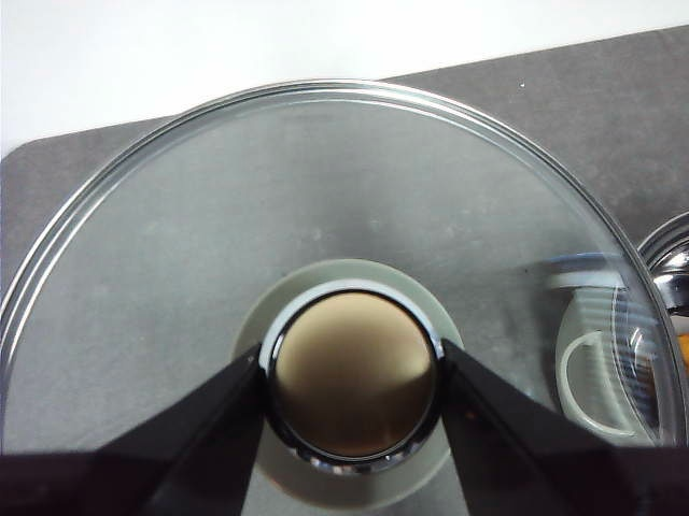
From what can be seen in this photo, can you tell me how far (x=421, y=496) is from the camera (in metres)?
0.440

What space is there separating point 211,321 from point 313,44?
334 mm

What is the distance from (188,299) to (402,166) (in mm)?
288

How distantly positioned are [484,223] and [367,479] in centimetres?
46.7

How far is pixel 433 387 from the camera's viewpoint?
0.113 metres

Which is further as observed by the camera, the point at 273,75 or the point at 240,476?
the point at 273,75

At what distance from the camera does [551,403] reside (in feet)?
1.542

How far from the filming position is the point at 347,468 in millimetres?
108

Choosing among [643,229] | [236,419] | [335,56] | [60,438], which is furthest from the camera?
[335,56]

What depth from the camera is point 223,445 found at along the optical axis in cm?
9.4

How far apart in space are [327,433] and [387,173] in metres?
0.493

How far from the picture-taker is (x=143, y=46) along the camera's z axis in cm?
52.3

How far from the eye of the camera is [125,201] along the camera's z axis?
563 mm

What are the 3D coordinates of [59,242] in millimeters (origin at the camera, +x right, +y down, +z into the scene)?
(-90, -5, 151)

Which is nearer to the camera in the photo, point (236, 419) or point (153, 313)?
point (236, 419)

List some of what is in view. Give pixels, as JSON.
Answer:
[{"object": "glass lid", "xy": [324, 216]}]

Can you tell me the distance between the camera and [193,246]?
55.3 centimetres

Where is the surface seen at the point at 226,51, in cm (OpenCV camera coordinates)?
(-14.1, -23.2, 54.8)
